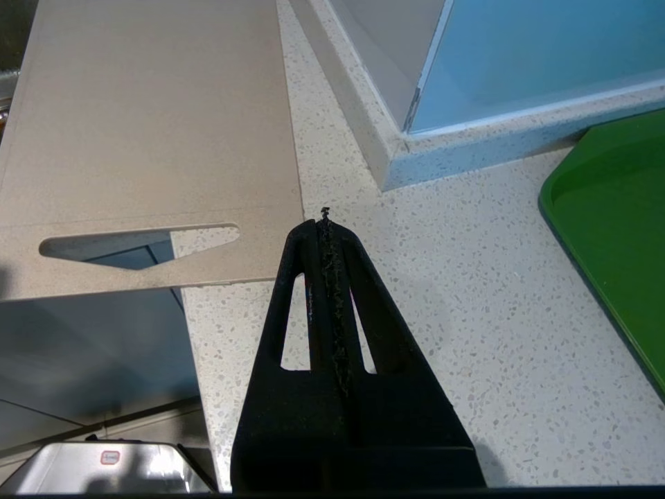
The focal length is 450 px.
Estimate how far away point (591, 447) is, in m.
0.271
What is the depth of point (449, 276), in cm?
32.0
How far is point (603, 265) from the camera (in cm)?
32.4
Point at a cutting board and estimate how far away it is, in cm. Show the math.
Pixel: (149, 147)
Edge pixels: (0, 152), (292, 128)
Apparent size = sqrt((292 - 0)^2 + (152 - 128)^2) = 293 px
Actual size ≈ 24.5 cm
Distance from the camera = focal length * actual size / apparent size = 450 * 24.5 / 293 = 37.6 cm
